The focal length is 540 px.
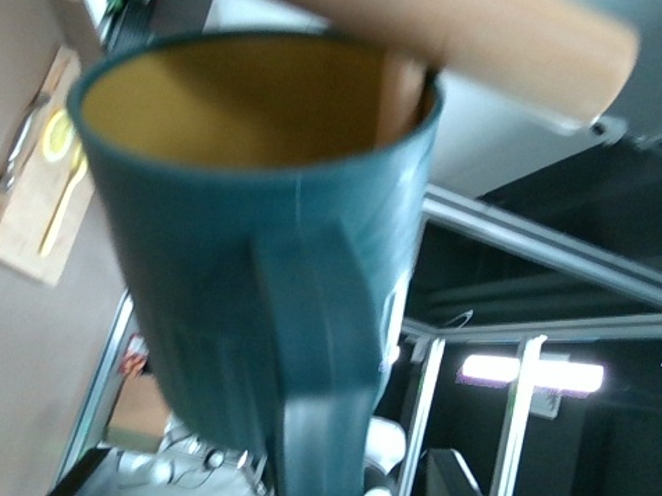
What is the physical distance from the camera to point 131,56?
133mm

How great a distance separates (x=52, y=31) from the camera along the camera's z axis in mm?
537

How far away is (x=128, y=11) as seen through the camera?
70.7 cm

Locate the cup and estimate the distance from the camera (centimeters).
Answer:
(223, 236), 10.8 centimeters

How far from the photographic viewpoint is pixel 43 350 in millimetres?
964

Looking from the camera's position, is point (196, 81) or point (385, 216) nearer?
point (385, 216)

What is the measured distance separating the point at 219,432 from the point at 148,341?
0.031 m

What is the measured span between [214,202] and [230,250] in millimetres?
11

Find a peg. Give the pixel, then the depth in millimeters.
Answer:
(401, 95), 127 millimeters

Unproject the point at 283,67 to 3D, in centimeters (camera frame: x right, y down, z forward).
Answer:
(-1.3, -5.0, 15.0)

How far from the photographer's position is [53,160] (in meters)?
0.610

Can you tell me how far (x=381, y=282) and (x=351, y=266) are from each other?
0.026 meters

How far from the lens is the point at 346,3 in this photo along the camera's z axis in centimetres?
11.0

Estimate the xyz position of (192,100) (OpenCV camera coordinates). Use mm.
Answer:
(-39, -41, 150)

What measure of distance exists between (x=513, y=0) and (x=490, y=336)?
4.913 ft

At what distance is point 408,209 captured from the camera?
125mm

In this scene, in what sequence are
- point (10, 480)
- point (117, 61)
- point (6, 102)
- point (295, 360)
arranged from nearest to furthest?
1. point (295, 360)
2. point (117, 61)
3. point (6, 102)
4. point (10, 480)

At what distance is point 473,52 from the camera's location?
11.3 cm

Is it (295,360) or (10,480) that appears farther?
(10,480)
